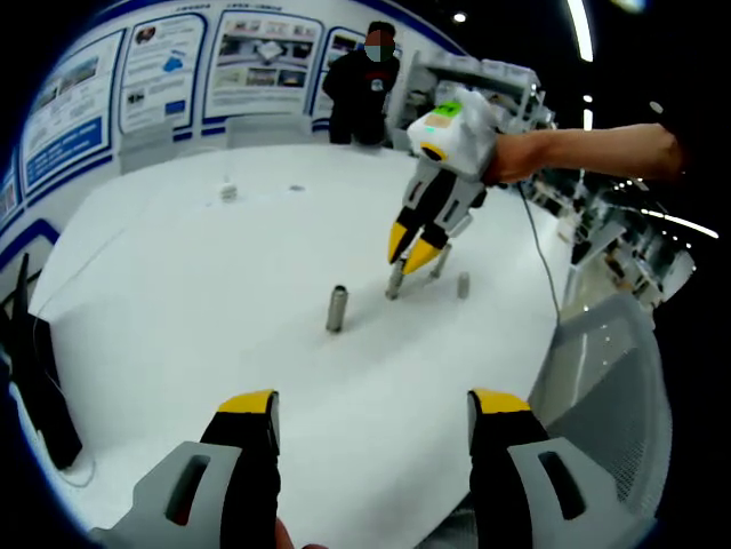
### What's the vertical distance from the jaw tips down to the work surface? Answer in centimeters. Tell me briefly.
The drop is 9.1 cm.

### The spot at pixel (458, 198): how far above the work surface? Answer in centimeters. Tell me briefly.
It's 14.6 cm up.

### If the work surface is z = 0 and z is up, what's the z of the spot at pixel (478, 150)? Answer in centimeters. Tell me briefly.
It's 20.2 cm up.

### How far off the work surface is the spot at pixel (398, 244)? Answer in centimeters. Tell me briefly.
It's 7.5 cm up.

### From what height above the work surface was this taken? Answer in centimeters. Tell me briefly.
It's 20.6 cm up.

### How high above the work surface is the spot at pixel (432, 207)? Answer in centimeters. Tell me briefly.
It's 12.1 cm up.

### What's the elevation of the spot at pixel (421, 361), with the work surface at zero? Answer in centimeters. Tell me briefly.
Its height is 0.0 cm.

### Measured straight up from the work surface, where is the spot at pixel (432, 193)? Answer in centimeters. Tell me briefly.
Its height is 13.7 cm.

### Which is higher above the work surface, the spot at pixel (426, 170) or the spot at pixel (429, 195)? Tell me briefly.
It's the spot at pixel (426, 170).

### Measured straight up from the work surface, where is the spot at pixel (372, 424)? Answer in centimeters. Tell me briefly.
It's 0.0 cm up.

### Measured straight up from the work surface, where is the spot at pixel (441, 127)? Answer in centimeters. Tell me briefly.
It's 21.0 cm up.

